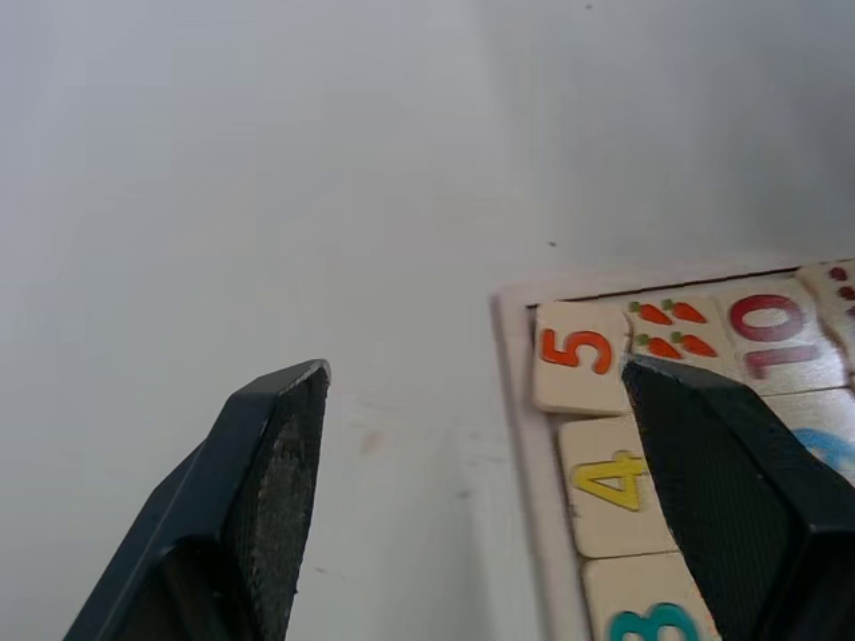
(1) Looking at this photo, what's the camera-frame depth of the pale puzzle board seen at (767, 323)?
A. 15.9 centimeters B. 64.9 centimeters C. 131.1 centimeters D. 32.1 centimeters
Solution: A
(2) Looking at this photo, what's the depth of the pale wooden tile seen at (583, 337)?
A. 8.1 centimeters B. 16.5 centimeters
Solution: B
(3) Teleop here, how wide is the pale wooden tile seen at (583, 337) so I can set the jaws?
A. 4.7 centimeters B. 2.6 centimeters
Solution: B
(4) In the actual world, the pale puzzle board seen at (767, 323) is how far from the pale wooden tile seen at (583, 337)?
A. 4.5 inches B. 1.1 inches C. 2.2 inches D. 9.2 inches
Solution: C
